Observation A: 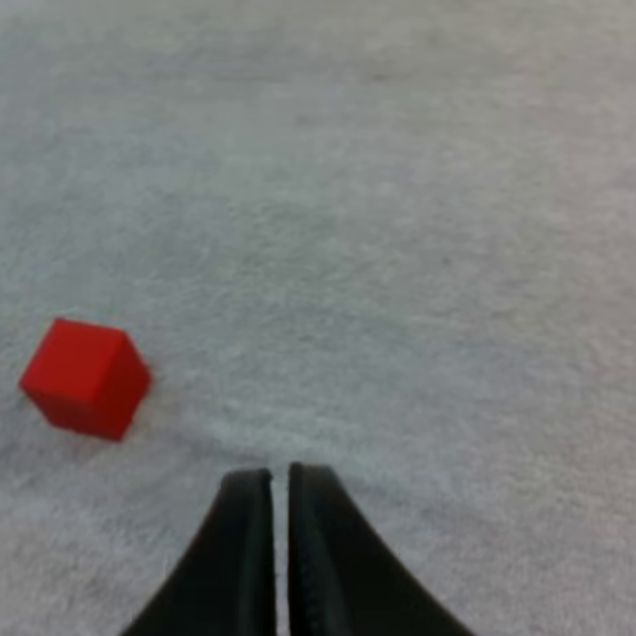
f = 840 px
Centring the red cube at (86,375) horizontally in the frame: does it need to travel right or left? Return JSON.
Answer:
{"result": "right"}
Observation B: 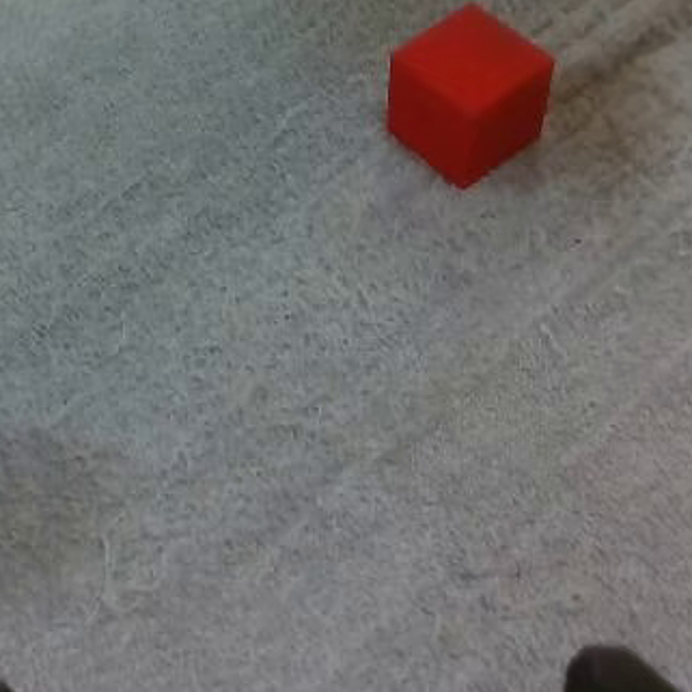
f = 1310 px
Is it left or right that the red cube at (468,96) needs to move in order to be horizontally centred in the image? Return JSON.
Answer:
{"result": "left"}
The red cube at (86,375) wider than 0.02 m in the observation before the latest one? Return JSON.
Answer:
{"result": true}
